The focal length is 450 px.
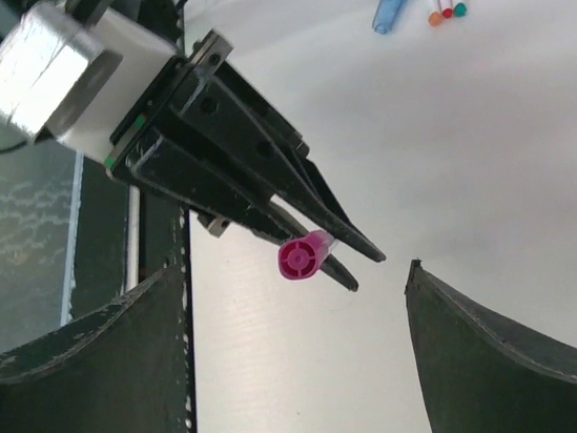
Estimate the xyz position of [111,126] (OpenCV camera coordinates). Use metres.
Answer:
(-0.075, -0.038, 0.196)

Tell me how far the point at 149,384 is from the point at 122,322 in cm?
2.5

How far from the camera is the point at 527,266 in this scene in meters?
0.32

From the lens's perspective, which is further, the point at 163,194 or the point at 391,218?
the point at 391,218

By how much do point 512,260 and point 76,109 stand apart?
0.30 metres

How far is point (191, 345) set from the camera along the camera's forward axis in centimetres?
37.9

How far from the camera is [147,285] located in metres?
0.12

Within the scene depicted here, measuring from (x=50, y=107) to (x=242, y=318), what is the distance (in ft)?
0.84

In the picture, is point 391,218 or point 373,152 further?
point 373,152

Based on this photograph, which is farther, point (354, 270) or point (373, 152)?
point (373, 152)

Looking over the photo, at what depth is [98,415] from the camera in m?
0.08

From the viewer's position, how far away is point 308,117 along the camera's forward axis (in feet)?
1.44

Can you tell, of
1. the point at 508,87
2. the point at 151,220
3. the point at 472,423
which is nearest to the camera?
the point at 472,423

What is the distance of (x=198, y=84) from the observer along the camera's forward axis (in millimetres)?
187

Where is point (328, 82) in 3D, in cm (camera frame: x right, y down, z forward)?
(3.9, -13.2, 44.8)

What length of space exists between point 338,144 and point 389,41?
12.4 cm

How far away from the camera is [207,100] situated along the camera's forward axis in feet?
0.63

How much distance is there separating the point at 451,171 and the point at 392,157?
2.02 inches

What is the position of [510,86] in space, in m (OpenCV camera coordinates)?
(0.191, -0.112, 0.387)

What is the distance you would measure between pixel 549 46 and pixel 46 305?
517mm

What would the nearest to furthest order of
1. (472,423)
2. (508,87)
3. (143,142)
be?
(472,423)
(143,142)
(508,87)

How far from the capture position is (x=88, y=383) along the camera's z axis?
0.08 metres

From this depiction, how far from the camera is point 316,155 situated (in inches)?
16.43
